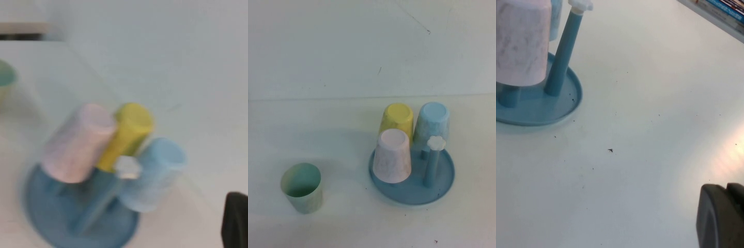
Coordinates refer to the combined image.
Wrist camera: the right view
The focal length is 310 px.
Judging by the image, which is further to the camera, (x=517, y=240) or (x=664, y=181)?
(x=664, y=181)

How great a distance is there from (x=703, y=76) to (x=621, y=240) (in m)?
0.504

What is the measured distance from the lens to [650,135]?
1.583 feet

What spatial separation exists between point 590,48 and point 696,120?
0.246 meters

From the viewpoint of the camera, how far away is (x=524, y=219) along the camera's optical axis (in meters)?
0.299

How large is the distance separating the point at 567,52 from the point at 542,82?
0.073 meters

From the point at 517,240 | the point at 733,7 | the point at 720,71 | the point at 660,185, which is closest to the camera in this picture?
the point at 517,240

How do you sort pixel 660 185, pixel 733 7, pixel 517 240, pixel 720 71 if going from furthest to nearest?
pixel 733 7
pixel 720 71
pixel 660 185
pixel 517 240

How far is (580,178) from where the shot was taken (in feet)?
1.194

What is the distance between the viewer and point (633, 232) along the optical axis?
13.38 inches

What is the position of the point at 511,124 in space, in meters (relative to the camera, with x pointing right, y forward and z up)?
(-0.136, 0.384, 0.000)

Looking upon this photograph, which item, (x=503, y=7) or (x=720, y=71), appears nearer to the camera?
(x=503, y=7)

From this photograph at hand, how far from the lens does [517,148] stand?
1.183ft

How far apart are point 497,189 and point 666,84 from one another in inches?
16.17

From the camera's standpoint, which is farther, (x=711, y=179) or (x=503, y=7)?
(x=711, y=179)

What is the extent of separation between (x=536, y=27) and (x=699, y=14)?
919 millimetres

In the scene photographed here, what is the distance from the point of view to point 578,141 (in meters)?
0.408

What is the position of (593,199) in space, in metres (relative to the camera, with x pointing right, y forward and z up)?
(-0.030, 0.349, -0.085)

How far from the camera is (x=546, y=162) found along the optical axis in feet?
1.186

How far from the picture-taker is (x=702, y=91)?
67.1cm

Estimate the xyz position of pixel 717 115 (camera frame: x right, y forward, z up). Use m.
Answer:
(0.186, 0.615, 0.015)

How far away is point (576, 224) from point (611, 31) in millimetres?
507

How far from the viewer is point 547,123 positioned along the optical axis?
1.328 feet
